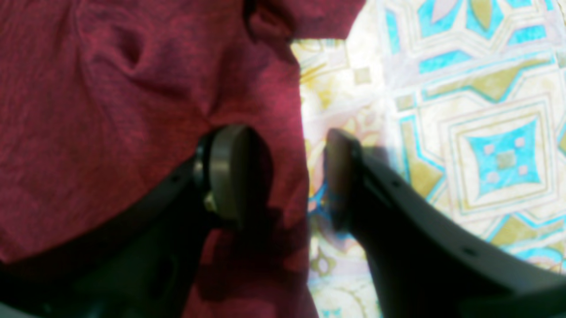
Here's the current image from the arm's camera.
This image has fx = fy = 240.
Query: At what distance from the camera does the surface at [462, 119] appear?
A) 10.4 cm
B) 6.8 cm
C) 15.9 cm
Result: A
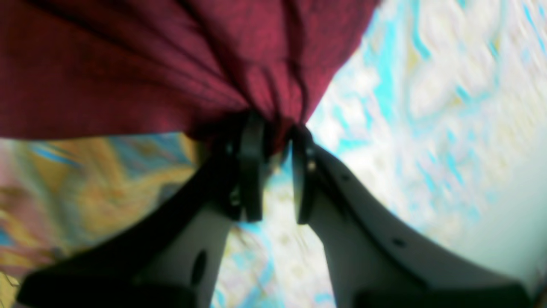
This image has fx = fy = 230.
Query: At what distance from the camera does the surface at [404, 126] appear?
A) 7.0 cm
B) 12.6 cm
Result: B
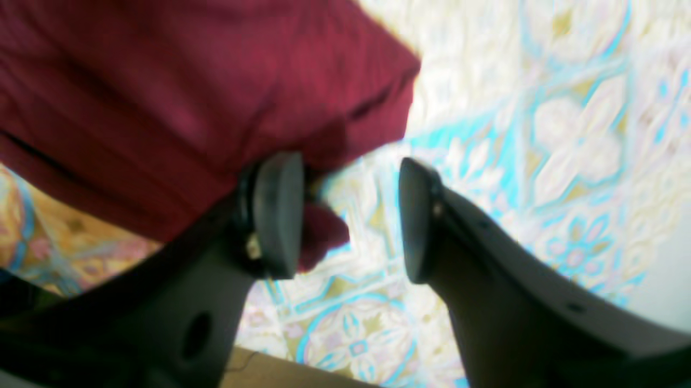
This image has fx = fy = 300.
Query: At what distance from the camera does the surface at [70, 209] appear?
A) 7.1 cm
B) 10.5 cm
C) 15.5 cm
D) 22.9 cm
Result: C
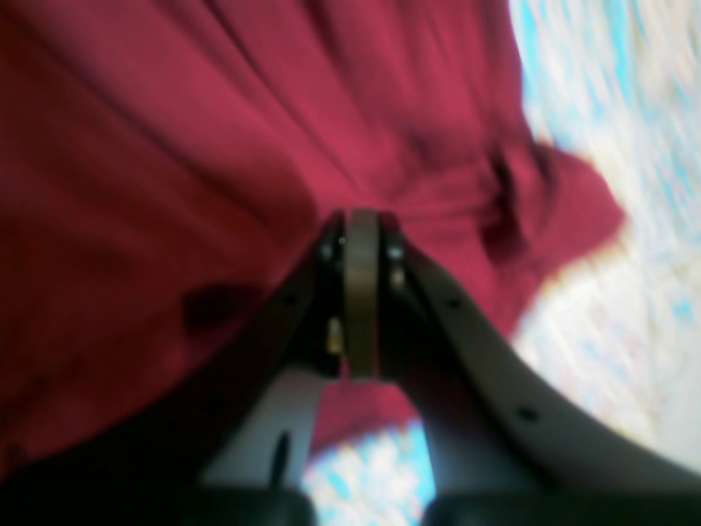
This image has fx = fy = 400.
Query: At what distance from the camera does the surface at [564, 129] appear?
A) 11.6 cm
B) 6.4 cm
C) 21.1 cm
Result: C
